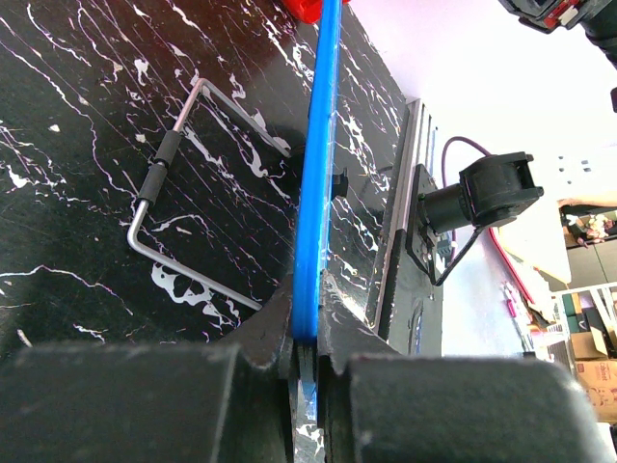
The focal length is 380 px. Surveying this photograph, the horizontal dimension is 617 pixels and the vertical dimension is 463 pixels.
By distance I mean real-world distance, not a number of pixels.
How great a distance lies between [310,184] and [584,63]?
780 millimetres

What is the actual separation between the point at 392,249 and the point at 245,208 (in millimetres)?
236

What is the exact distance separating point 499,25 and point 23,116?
0.70 m

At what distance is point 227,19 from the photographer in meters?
0.35

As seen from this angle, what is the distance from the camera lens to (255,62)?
14.27 inches

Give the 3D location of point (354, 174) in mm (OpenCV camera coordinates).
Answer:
(53, -73, 449)

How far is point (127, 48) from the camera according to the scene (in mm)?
255

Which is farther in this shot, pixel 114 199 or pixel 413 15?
pixel 413 15

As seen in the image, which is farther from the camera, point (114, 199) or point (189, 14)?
point (189, 14)

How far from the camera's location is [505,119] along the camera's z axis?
2.453 feet

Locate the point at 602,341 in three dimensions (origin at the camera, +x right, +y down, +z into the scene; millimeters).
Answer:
(2321, 849, 2952)

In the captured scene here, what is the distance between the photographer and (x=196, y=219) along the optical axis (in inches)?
10.17

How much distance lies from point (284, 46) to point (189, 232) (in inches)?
10.46

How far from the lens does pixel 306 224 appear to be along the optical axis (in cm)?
9.5

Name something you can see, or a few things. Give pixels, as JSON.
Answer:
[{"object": "bent metal wire handle", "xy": [164, 174]}]

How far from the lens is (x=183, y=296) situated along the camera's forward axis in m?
0.23

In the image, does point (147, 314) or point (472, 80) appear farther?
point (472, 80)

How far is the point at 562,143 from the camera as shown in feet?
2.50
